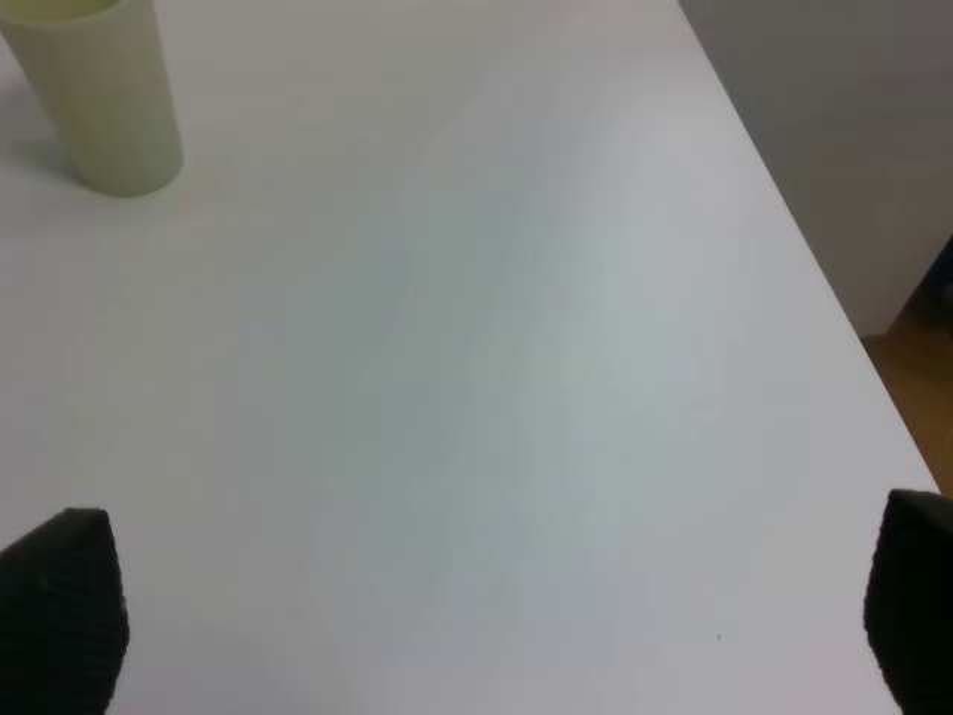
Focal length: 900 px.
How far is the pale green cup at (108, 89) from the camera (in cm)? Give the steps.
Physical size ≈ 5.9 cm
Opposite edges: (42, 103), (166, 78)
Apparent size = sqrt((166 - 42)^2 + (103 - 78)^2) = 126 px
Depth = focal length * physical size / apparent size = 900 * 5.9 / 126 = 42.1 cm
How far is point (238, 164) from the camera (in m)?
0.511
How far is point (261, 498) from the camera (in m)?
0.381
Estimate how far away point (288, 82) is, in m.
0.562
